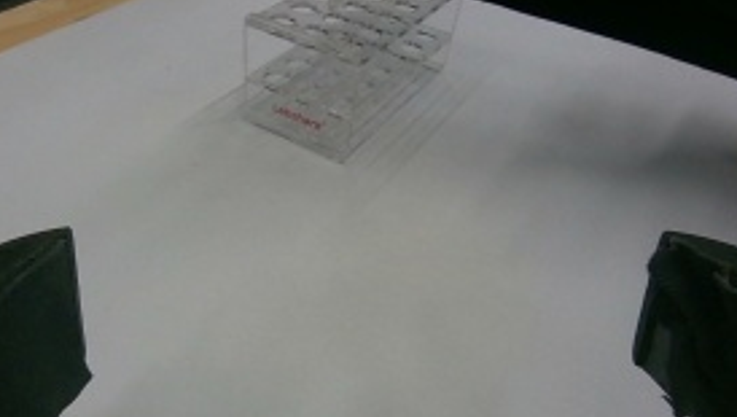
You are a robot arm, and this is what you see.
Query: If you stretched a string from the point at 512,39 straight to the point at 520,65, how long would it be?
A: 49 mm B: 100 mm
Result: A: 49 mm
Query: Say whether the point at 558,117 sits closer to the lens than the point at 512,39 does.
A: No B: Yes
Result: B: Yes
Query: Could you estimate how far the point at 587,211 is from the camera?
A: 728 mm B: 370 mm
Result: B: 370 mm
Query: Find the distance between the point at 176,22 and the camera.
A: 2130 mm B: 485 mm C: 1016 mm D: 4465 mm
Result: B: 485 mm
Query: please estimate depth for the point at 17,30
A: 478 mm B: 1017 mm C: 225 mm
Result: A: 478 mm
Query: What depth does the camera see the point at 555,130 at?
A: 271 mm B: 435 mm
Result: B: 435 mm
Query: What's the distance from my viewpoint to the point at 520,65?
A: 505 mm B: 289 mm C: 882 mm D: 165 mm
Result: A: 505 mm
